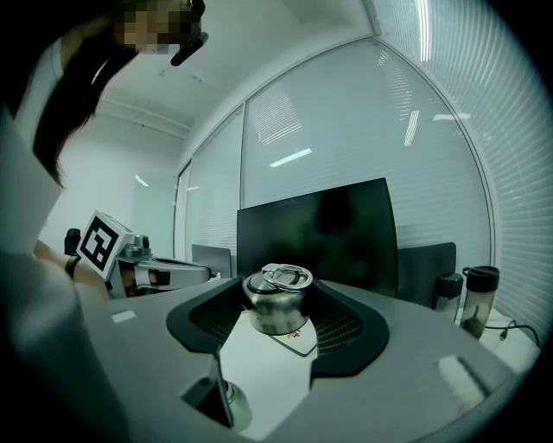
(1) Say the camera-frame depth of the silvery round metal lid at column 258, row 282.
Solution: The camera is 0.085 m from the silvery round metal lid at column 258, row 282.
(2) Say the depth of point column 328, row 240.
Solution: The camera is 0.371 m from point column 328, row 240.
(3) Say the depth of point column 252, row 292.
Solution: The camera is 0.080 m from point column 252, row 292.
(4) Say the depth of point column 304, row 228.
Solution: The camera is 0.419 m from point column 304, row 228.
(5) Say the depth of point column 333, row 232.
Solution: The camera is 0.367 m from point column 333, row 232.
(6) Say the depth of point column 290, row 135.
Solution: The camera is 0.681 m from point column 290, row 135.
